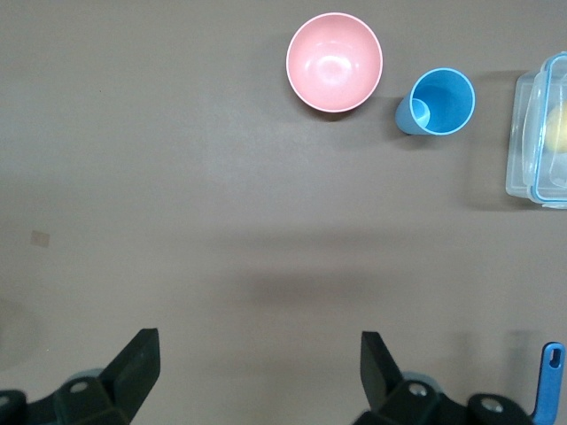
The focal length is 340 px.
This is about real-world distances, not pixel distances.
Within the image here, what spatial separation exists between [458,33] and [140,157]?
1.750 ft

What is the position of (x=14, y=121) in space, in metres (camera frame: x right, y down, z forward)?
(-0.433, -0.147, 0.542)

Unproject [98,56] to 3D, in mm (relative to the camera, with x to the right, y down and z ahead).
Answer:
(-292, -247, 530)

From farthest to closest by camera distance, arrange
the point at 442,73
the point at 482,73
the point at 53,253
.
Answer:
the point at 53,253 > the point at 482,73 > the point at 442,73

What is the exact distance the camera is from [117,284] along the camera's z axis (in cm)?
57.0

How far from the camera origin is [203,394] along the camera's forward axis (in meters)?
0.592

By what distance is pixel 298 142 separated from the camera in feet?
1.782

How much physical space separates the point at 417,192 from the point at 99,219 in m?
0.519

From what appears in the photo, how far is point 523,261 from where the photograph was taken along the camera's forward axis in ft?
1.841

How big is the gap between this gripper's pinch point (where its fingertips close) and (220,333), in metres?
0.450

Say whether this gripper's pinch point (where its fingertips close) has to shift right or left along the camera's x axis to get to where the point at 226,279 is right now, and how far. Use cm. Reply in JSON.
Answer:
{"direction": "left", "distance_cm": 8.7}

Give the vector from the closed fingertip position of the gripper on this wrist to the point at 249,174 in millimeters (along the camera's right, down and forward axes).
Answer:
(-47, -122, 385)

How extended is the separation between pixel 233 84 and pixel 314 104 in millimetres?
135

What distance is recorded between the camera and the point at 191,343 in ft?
1.906

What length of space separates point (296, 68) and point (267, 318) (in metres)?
0.399

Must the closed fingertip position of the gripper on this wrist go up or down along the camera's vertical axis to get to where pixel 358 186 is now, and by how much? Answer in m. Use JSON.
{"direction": "up", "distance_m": 0.104}

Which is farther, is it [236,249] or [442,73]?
[236,249]

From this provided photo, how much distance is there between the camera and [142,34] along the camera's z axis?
52.6 centimetres

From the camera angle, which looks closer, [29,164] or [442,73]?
[442,73]

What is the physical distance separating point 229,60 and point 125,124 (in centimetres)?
19.4

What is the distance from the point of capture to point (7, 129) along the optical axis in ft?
1.783

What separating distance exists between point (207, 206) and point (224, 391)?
32.3 cm

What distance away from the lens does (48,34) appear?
0.527 m

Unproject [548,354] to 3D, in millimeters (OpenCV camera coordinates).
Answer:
(369, 198, 477)

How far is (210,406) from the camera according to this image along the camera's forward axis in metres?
0.595

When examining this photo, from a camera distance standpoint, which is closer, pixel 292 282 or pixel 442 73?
pixel 442 73

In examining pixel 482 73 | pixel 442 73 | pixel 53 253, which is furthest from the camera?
pixel 53 253
